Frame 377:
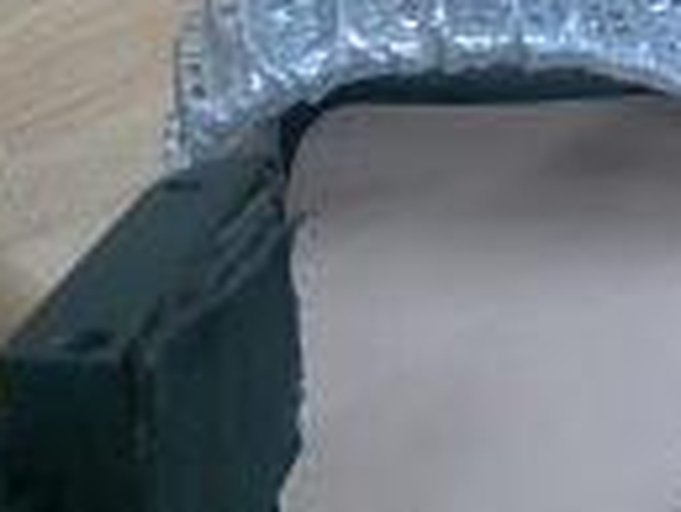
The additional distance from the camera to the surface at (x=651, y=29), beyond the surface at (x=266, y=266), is 4.0 centimetres.
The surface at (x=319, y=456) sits 13.9 centimetres from the camera.
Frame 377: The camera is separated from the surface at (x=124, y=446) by 7.7 centimetres.
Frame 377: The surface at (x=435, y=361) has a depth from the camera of 14.8 centimetres.
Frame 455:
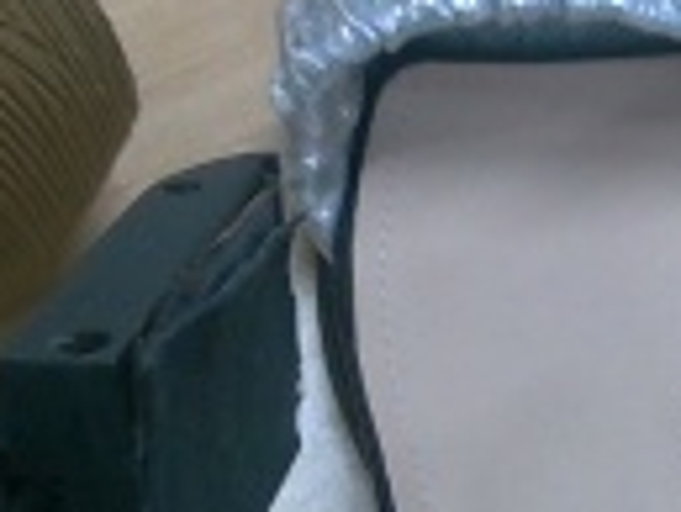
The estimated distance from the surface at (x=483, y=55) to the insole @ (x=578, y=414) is 6.4 centimetres.
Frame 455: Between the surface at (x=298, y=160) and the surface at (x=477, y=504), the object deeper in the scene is the surface at (x=298, y=160).
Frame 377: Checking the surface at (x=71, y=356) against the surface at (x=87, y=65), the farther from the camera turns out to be the surface at (x=87, y=65).
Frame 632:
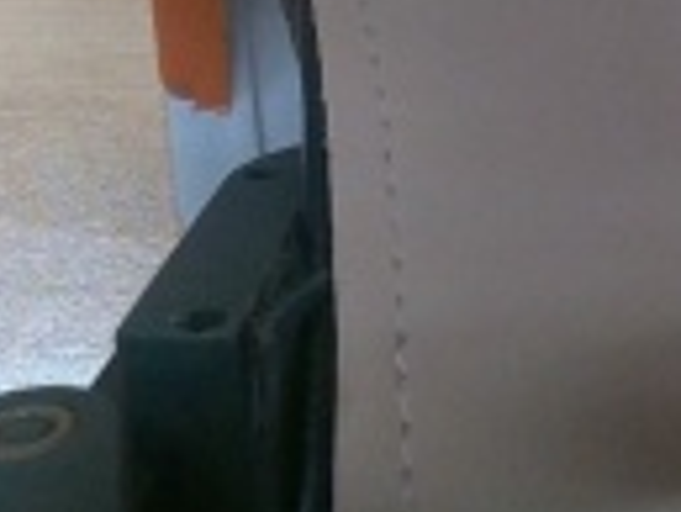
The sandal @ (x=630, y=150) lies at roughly 8.1 centimetres from the camera.
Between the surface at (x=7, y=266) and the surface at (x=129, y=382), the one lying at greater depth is the surface at (x=7, y=266).
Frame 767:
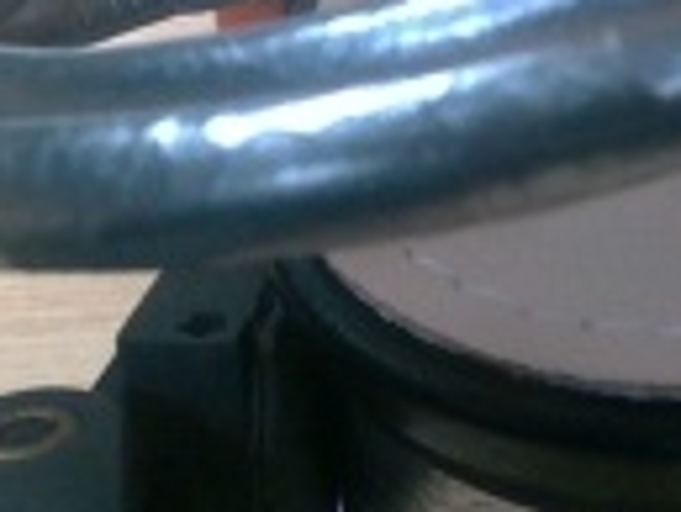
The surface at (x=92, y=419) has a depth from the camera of 7.9 centimetres.
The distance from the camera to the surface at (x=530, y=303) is 7.5 centimetres.
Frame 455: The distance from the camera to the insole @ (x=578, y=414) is 15.7 centimetres.
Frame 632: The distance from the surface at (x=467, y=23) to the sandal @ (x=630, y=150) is 1.6 centimetres.
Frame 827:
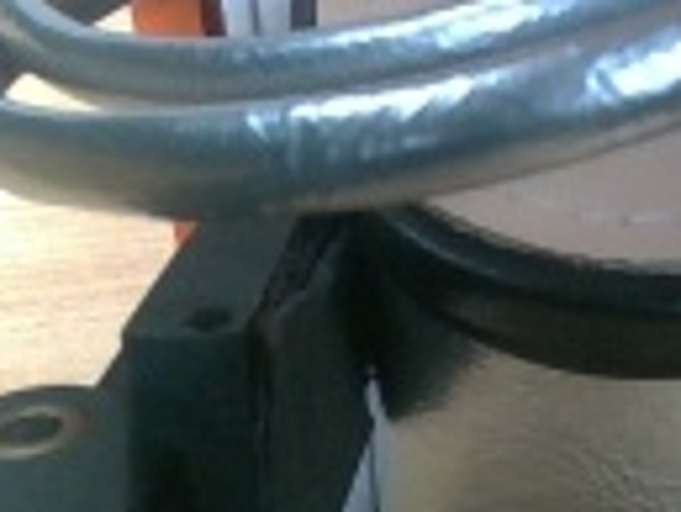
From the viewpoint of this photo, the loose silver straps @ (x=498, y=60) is 7.4 centimetres away.
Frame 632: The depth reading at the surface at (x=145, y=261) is 13.6 centimetres.
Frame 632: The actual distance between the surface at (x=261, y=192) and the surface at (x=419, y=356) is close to 2.3 centimetres.
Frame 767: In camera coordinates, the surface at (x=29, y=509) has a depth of 7.1 centimetres.
